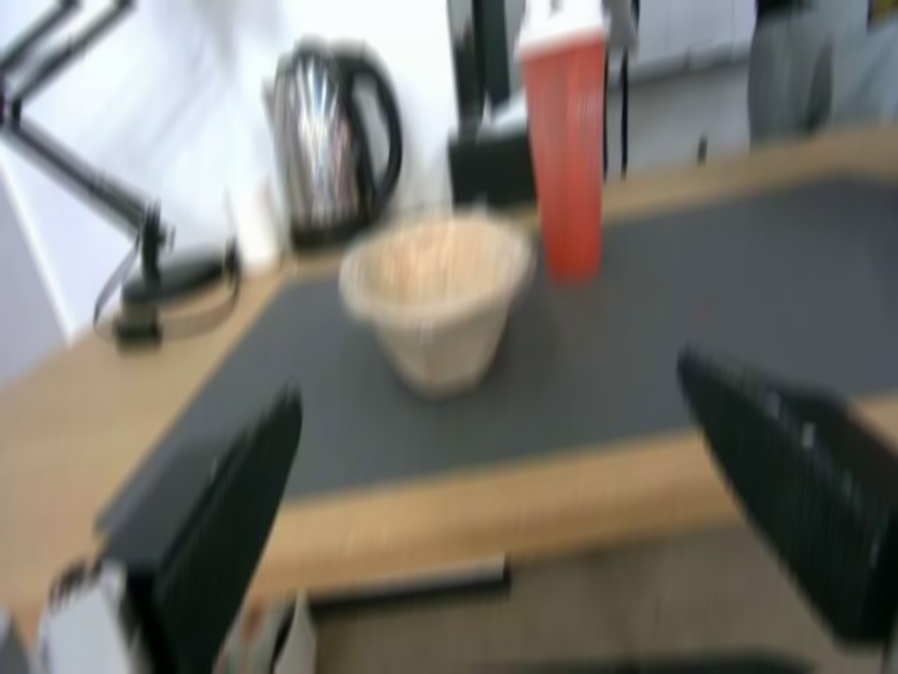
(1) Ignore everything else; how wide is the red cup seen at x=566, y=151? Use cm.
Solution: 6.6 cm
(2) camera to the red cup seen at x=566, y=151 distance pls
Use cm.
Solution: 43.1 cm
